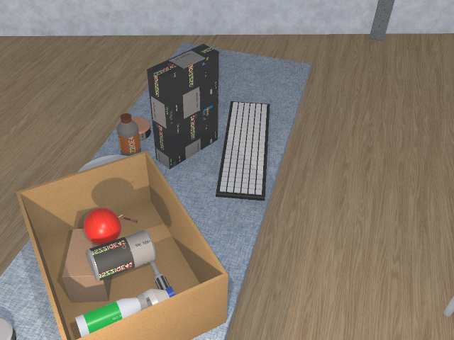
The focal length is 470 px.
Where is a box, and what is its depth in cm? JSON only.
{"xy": [184, 104], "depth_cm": 122.4}
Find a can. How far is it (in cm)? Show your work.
Location: (121, 255)
Endpoints: (91, 266), (152, 244)
Size in pixels = sqrt((152 - 91)**2 + (266 - 244)**2) = 65 px
Physical size ~ 12.3 cm
Depth = focal length * physical size / size in pixels = 470 * 12.3 / 65 = 88.9 cm
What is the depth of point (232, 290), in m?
1.03
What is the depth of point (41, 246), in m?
1.10
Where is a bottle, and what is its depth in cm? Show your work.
Location: (128, 136)
Endpoints: (118, 135), (138, 132)
Size in pixels = sqrt((138 - 118)**2 + (135 - 132)**2) = 20 px
Physical size ~ 5.7 cm
Depth = focal length * physical size / size in pixels = 470 * 5.7 / 20 = 133.9 cm
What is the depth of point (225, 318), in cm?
96.3
